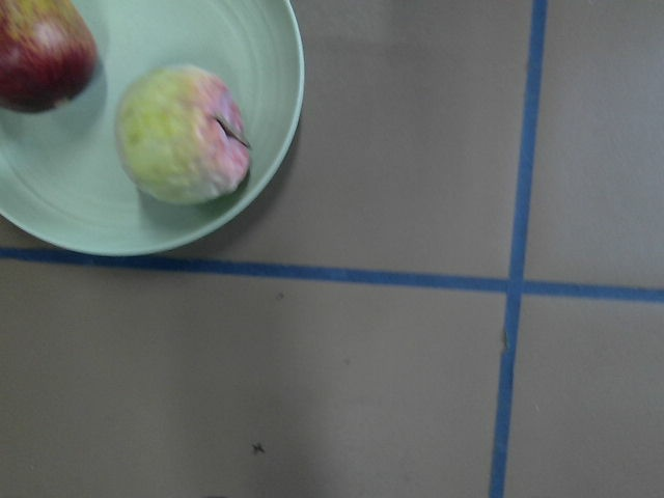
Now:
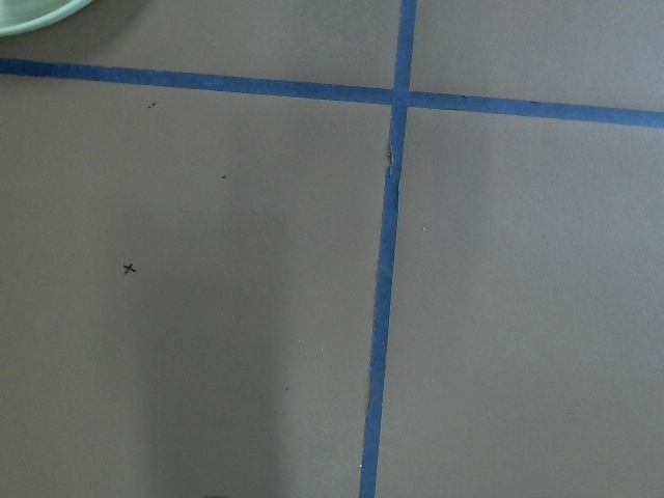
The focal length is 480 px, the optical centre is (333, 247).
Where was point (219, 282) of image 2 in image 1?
[344, 461]
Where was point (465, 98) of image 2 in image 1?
[576, 285]
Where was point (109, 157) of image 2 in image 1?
[240, 345]
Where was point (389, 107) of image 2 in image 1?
[504, 295]
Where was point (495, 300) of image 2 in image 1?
[602, 473]
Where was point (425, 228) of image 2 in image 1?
[538, 408]
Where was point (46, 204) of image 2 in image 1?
[180, 391]
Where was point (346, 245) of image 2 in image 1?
[463, 424]
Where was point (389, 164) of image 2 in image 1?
[504, 348]
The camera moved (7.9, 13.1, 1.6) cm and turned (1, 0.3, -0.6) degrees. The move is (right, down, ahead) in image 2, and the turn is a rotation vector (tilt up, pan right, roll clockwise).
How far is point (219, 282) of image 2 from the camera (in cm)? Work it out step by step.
Same point in image 1: (344, 461)
Lens distortion: small
Corrected for the turn = (344, 461) rotated by (-1, -0.3, 0.6) degrees = (339, 471)
Parallax in y = 471 - 282 = 189 px
Pixels from centre = 471 - 247 = 224 px
Depth = (focal length * move down - pixels from centre * move ahead) / parallax = (480 * 13.1 - 224 * 1.6) / 189 = (6288 - 358.4) / 189 = 5929.6 / 189 = 31.4 cm
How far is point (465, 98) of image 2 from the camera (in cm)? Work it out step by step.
Same point in image 1: (576, 285)
Lens distortion: small
Corrected for the turn = (576, 285) rotated by (-1, -0.3, 0.6) degrees = (573, 296)
Parallax in y = 296 - 98 = 198 px
Pixels from centre = 296 - 247 = 49 px
Depth = (focal length * move down - pixels from centre * move ahead) / parallax = (480 * 13.1 - 49 * 1.6) / 198 = (6288 - 78.4) / 198 = 6209.6 / 198 = 31.4 cm
